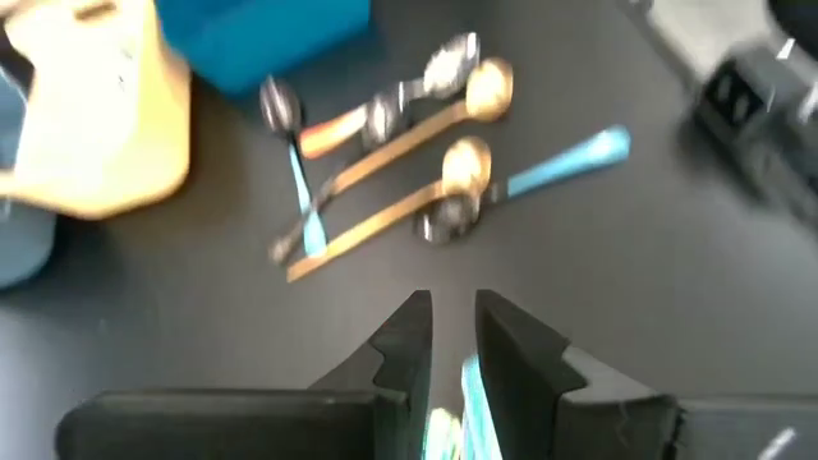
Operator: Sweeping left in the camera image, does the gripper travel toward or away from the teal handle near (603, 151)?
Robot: away from
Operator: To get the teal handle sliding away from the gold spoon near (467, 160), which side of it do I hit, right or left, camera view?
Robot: left
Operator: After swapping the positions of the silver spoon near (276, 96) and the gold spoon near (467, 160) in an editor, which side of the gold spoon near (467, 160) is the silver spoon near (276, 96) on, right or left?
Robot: right
